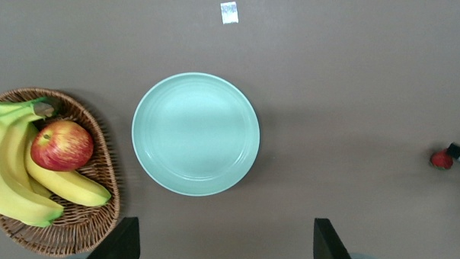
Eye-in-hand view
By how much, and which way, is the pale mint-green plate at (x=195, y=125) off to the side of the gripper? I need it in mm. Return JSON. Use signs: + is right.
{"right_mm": -72}
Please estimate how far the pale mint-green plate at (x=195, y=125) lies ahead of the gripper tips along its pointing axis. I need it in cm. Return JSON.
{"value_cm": 31.7}
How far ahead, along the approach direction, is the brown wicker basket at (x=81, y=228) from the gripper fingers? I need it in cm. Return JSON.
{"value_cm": 31.7}
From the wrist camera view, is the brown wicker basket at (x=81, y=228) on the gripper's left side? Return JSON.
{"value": true}
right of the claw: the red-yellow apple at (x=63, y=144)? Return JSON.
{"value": false}
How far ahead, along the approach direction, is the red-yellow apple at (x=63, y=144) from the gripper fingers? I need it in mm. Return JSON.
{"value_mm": 243}
